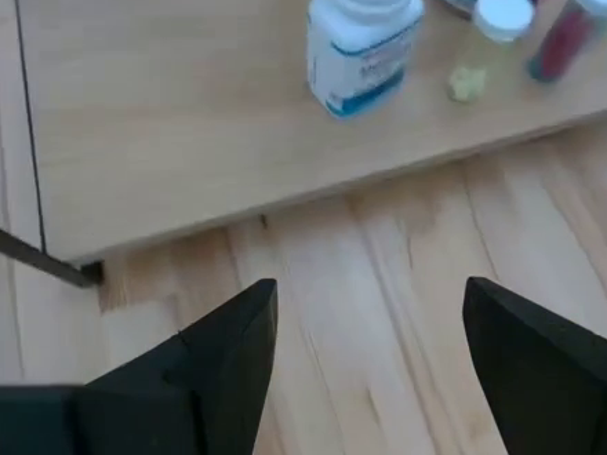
| the spot at pixel (236,99) minus the spot at pixel (217,341) depth | 182 mm |
| line length the spot at pixel (236,99) to the spot at pixel (77,82) | 91 mm |
| the spot at pixel (77,82) depth | 261 mm |
